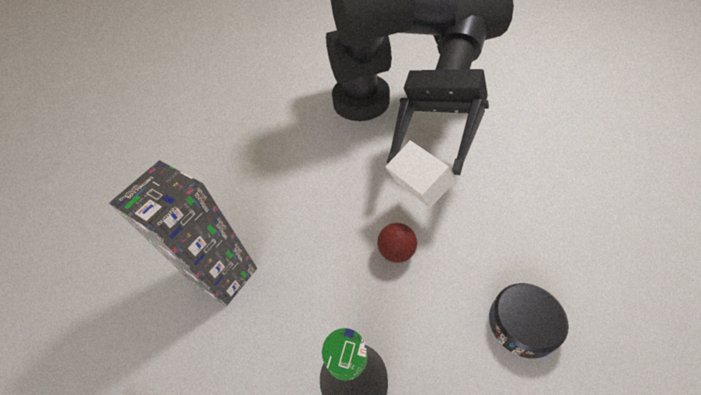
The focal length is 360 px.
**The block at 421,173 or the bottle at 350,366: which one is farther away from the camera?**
the block

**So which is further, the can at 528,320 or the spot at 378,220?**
the spot at 378,220

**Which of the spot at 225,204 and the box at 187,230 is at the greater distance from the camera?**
the spot at 225,204

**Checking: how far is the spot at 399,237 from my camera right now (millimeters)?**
491 mm

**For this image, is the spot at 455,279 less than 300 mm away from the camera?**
no

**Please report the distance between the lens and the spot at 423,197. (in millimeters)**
471 mm

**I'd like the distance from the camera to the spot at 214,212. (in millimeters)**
412 mm

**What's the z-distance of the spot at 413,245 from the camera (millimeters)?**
498 mm

